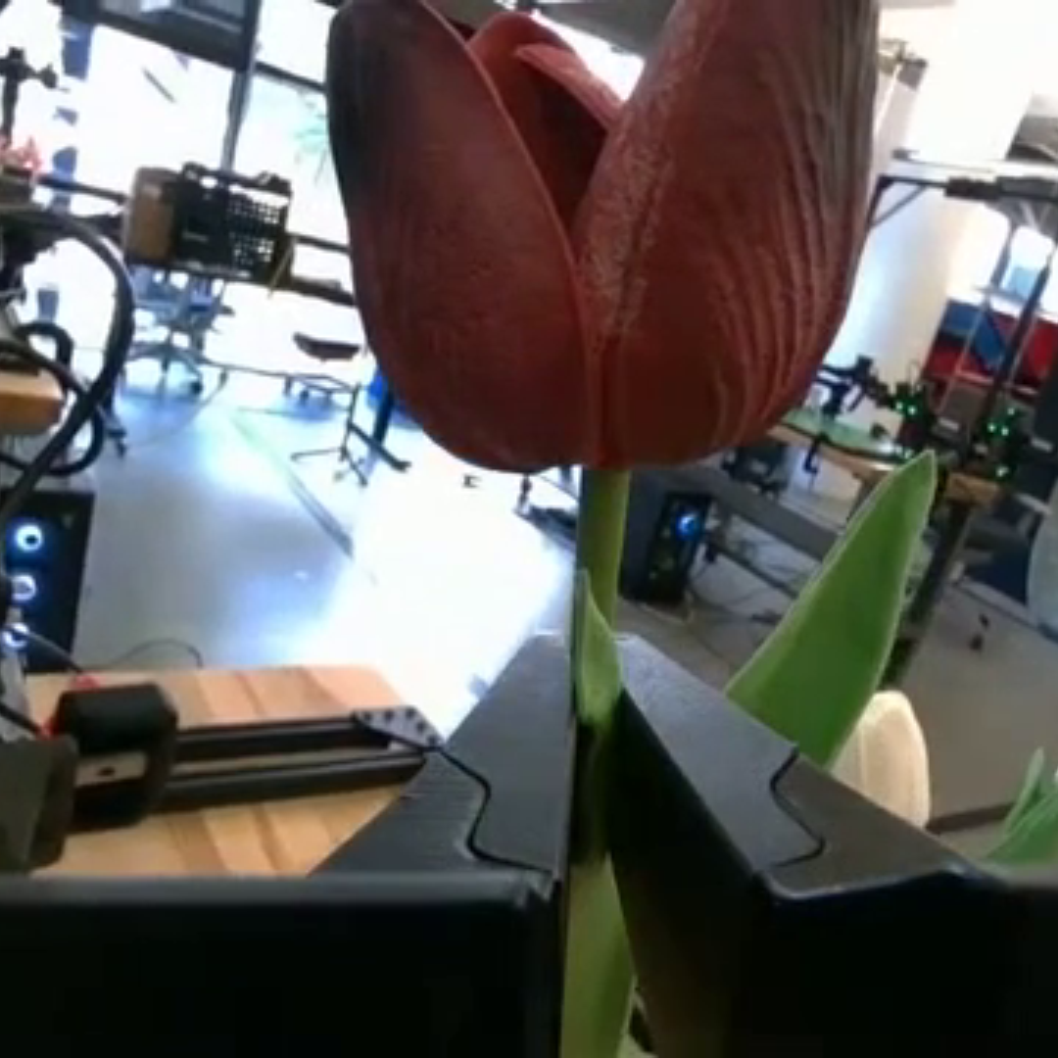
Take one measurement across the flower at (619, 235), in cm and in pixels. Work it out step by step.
True size ≈ 4.8 cm
Edges: (351, 235), (862, 235)
Size in the image = 862 − 351 = 511 px
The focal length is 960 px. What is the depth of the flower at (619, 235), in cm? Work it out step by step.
Distance from the camera = focal length × true size / size in the image = 960 × 4.8 / 511 = 9.0 cm
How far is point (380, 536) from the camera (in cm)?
371.5
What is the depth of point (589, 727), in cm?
9.1
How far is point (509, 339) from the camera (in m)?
0.089
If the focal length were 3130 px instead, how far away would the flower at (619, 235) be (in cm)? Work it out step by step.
Distance from the camera = focal length × true size / size in the image = 3130 × 4.8 / 511 = 29.4 cm
